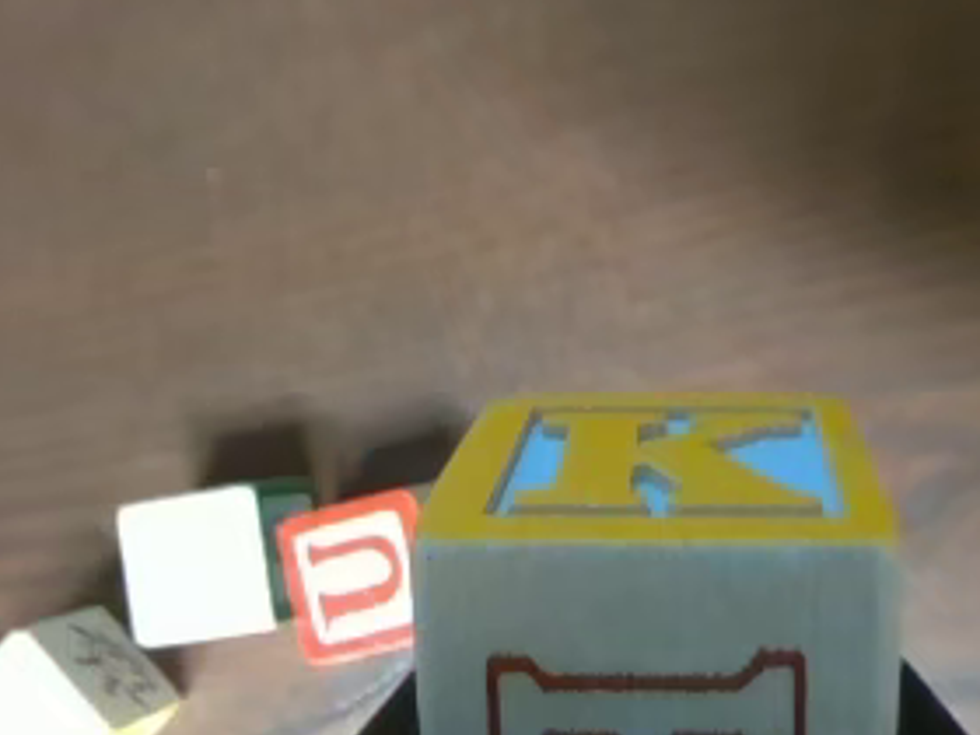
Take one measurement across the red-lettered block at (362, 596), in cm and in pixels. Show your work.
Real size: about 3.0 cm
Edges: (343, 505), (375, 652)
Apparent size = sqrt((375 - 343)^2 + (652 - 505)^2) = 150 px
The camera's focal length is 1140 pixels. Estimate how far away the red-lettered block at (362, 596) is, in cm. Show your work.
Depth = focal length * real size / apparent size = 1140 * 3.0 / 150 = 22.8 cm
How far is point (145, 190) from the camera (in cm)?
27.4
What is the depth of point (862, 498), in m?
0.079
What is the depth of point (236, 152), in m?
0.271
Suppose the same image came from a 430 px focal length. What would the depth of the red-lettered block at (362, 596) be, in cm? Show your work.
Depth = focal length * real size / apparent size = 430 * 3.0 / 150 = 8.6 cm
